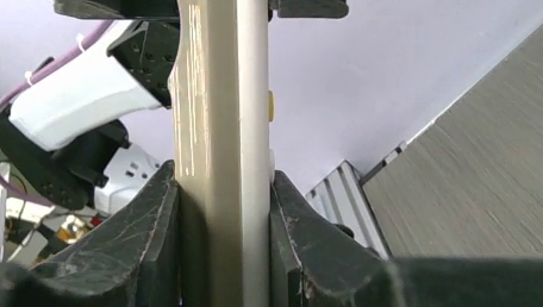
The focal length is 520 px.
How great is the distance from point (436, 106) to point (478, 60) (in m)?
0.09

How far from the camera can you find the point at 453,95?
77.1cm

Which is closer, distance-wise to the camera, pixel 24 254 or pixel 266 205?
pixel 266 205

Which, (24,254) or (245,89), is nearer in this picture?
(245,89)

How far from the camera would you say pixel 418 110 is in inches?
31.81

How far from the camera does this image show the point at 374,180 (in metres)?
0.75

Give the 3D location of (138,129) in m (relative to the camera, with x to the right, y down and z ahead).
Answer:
(-0.207, -0.038, 0.785)

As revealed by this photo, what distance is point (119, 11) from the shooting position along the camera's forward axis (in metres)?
0.17

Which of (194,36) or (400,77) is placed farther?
(400,77)

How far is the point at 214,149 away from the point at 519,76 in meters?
0.64

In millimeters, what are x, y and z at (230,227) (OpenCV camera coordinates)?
(-9, 15, 106)

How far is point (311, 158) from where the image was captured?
2.764 feet

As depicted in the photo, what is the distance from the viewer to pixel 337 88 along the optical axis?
78.5 centimetres

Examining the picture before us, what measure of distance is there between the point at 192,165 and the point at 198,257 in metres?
0.02

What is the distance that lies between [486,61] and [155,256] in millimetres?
749

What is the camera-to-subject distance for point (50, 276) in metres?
0.07

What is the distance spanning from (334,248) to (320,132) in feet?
2.41

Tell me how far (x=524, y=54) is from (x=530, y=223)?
0.26 m

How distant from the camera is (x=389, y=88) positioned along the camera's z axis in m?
0.79

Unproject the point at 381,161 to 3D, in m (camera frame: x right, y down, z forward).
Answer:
(0.164, 0.011, 0.792)

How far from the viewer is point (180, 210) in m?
0.12

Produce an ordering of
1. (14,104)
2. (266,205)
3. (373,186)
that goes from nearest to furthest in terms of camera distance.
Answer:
1. (266,205)
2. (14,104)
3. (373,186)

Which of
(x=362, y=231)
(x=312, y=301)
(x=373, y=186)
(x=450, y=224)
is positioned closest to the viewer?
(x=312, y=301)
